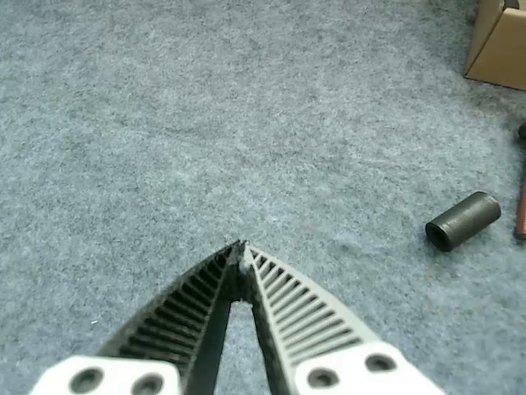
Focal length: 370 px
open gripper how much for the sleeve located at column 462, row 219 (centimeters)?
Something like 1.7 centimeters.
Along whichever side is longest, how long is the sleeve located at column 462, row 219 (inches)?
Best guess, 1.5 inches.
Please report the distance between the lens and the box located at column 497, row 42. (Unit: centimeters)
The box located at column 497, row 42 sits about 21.4 centimeters away.
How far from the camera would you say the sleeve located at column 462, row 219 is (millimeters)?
Around 189 millimeters.
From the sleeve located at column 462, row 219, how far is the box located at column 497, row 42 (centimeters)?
I get 10.9 centimeters.
